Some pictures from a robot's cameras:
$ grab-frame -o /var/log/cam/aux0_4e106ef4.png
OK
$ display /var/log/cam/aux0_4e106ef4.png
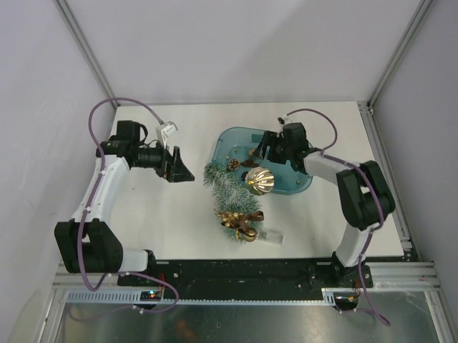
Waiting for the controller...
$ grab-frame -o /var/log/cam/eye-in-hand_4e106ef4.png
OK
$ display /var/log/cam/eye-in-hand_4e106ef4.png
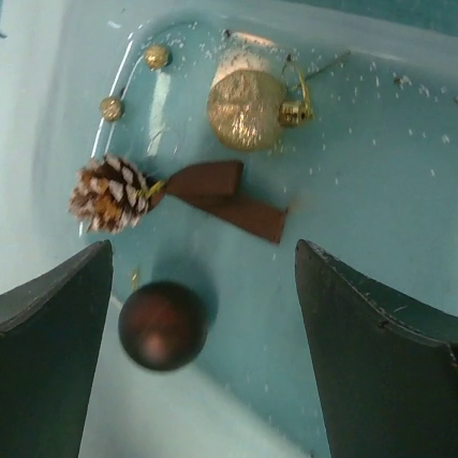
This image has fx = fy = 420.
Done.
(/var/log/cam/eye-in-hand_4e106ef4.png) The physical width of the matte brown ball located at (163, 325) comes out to 45mm.
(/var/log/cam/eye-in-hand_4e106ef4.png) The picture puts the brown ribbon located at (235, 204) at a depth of 214mm.
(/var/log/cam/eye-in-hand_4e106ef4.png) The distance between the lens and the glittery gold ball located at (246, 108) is 184mm.
